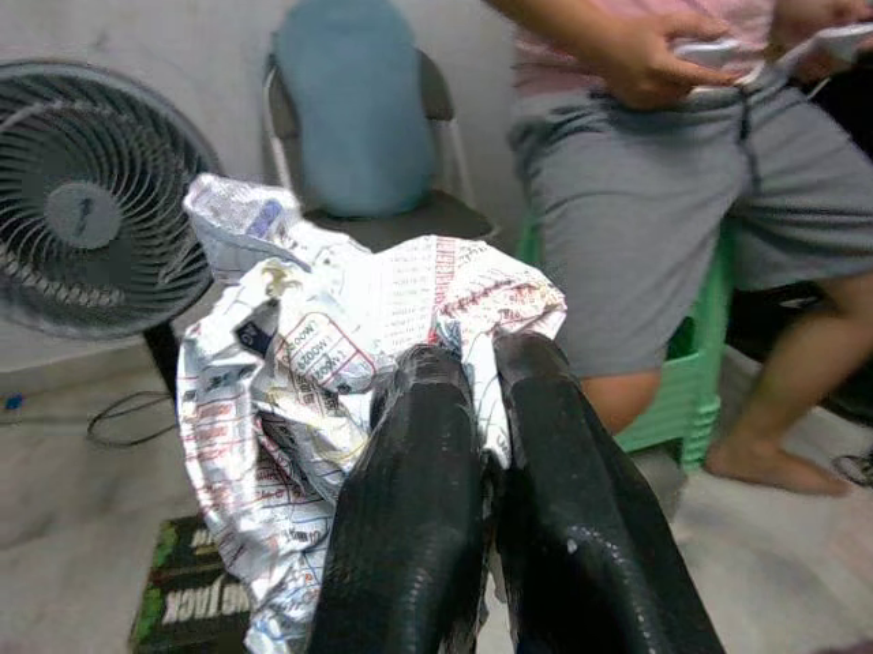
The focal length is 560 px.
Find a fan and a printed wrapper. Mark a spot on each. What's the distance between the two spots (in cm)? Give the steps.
Fan: pixel (101, 255), depth ≈ 55.1 cm
Printed wrapper: pixel (280, 367), depth ≈ 9.6 cm
Difference across the image ≈ 31.5 cm
Depth difference = 55.1 - 9.6 = 45.5 cm
Distance = sqrt(difference across the image^2 + depth difference^2) = sqrt(31.5^2 + 45.5^2) = 55.3 cm
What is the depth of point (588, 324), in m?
0.592
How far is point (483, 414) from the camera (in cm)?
7.3
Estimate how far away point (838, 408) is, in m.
1.070
